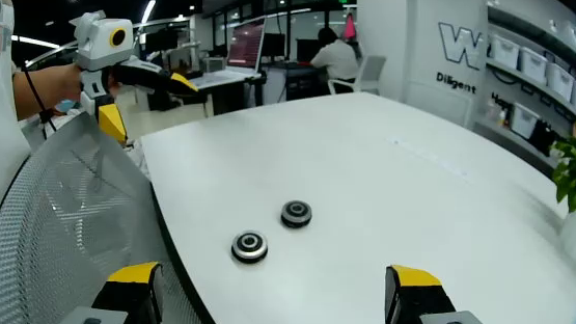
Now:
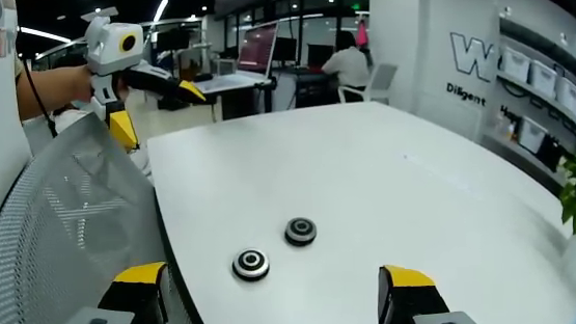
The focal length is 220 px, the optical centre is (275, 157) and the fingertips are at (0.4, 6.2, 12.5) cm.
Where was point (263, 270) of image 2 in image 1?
[261, 252]
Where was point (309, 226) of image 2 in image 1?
[304, 209]
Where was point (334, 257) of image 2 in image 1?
[330, 238]
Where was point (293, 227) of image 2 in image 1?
[288, 210]
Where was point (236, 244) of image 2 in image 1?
[234, 228]
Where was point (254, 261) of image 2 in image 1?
[253, 243]
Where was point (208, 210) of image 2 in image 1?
[205, 198]
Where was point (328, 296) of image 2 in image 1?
[326, 276]
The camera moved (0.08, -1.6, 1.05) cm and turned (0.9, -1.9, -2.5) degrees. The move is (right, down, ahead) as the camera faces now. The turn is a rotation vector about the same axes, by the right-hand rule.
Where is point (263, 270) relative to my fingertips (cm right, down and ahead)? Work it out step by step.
Same point in image 1: (261, 252)
Lens distortion: too large to triangulate
Estimated depth ≈ 22.4 cm
Right of the camera ≈ -1.3 cm
Down from the camera ≈ 12.7 cm
Offset = (right, down, depth) − fingertips = (-1.3, 12.7, 22.4) − (0.4, 6.2, 12.5) = (-1.7, 6.5, 9.9) cm
Between the fingers? no
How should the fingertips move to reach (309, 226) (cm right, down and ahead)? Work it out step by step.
Same point in image 1: (304, 209)
Lens distortion: too large to triangulate
Estimated depth ≈ 28.6 cm
Right of the camera ≈ 4.7 cm
Down from the camera ≈ 9.4 cm
Offset = (right, down, depth) − fingertips = (4.7, 9.4, 28.6) − (0.4, 6.2, 12.5) = (4.3, 3.2, 16.1) cm
Between the fingers? no
